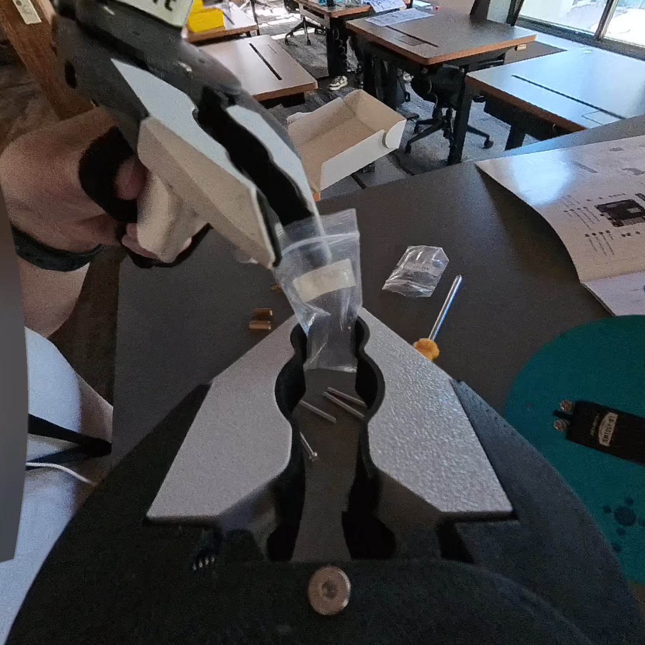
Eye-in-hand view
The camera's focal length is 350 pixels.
(1) From where this photo was taken, how far away is the spot at (130, 225)? Measure in cm. Reply in plain English.
Solution: It's 18 cm away.
(2) What's the distance to the spot at (529, 516) from the camera position? Measure in cm. Reply in plain English.
Solution: The camera is 6 cm from the spot at (529, 516).
(3) Estimate how far from the lens the spot at (26, 62) is. Measure in cm. Reply in plain English.
Solution: It's roughly 247 cm from the lens.
